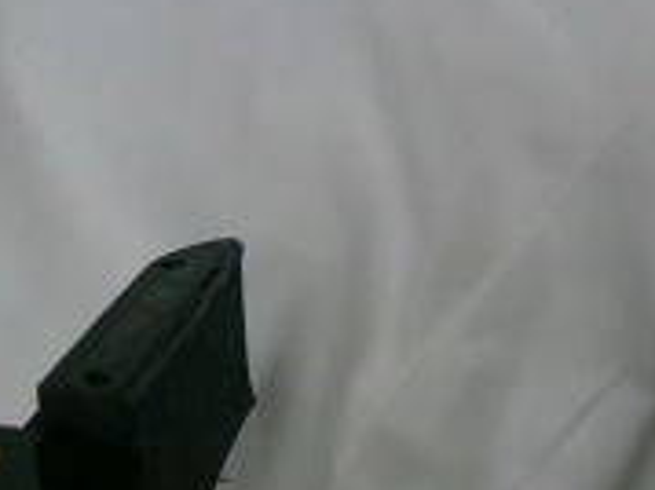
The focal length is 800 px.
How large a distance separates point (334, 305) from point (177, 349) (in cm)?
5.6

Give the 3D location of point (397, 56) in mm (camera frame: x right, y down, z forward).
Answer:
(14, -36, 153)

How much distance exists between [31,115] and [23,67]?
0.013 meters

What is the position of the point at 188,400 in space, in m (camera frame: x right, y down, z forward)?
(-0.013, 0.015, 0.078)

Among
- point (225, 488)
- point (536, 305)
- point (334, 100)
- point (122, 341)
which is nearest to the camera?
point (122, 341)

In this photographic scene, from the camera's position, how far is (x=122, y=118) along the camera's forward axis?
157mm

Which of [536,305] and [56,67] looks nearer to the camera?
[536,305]

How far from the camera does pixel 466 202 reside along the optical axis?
13.7 cm

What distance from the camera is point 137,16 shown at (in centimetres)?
17.1

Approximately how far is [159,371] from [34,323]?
7.3 cm

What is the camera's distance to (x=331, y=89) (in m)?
0.152

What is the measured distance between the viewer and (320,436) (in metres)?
0.109

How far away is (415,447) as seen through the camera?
0.377 ft

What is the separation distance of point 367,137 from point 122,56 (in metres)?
0.056

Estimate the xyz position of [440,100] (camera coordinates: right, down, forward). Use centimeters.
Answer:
(2.1, -2.7, 14.7)

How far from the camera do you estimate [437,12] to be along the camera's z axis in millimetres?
157

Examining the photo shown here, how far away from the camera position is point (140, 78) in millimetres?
162

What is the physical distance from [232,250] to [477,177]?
6.0 centimetres

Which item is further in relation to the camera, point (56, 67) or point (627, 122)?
point (56, 67)

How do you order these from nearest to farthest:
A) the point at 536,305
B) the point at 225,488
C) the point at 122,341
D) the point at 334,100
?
the point at 122,341 → the point at 225,488 → the point at 536,305 → the point at 334,100

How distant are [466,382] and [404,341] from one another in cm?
1.2

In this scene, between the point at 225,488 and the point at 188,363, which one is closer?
the point at 188,363

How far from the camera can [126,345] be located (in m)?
0.075
